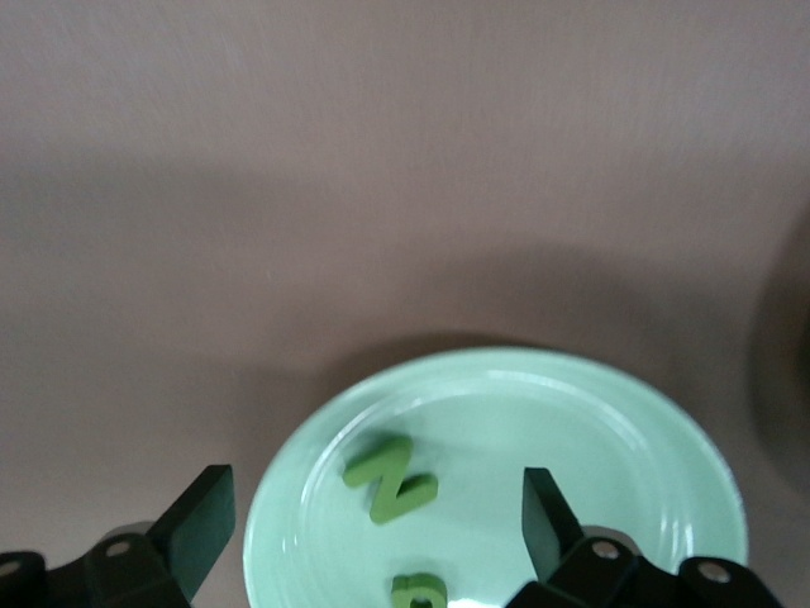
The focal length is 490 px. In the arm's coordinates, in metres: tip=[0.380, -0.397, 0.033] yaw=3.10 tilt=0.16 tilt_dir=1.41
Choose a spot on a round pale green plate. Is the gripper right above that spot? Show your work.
Round pale green plate: pixel (485, 412)
Spot straight below the gripper: (385, 438)
Gap right in the image ≈ 0.042 m
Gap up in the image ≈ 0.010 m
Image right, in the arm's axes = (cos(yaw), sin(yaw)) = (cos(3.10), sin(3.10)) = (-0.999, 0.042)
Image up, in the arm's axes = (-sin(yaw), cos(yaw)) = (-0.042, -0.999)
Move = gap right × image right + gap up × image up = 0.042 × (-0.999, 0.042) + 0.010 × (-0.042, -0.999) = (-0.042, -0.008) m
Target = tip + move = (0.380, -0.397) + (-0.042, -0.008) = (0.338, -0.405) m
Distance to move = √((-0.042)² + (-0.008)²) = 0.043 m
Lined up (within 0.02 m)? 0.043 ≥ 0.02, so no
